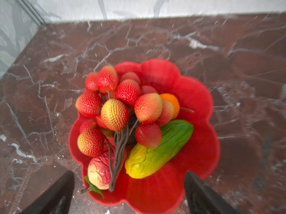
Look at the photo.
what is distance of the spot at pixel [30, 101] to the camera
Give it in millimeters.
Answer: The camera is 338 mm from the spot at pixel [30, 101].
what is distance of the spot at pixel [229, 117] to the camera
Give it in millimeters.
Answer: The camera is 241 mm from the spot at pixel [229, 117].
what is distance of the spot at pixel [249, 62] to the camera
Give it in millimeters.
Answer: The camera is 279 mm from the spot at pixel [249, 62].
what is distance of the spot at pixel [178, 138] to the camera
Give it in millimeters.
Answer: The camera is 196 mm from the spot at pixel [178, 138].
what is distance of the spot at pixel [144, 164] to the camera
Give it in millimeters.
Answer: The camera is 179 mm from the spot at pixel [144, 164].
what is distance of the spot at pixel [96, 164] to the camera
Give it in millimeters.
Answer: The camera is 170 mm from the spot at pixel [96, 164].
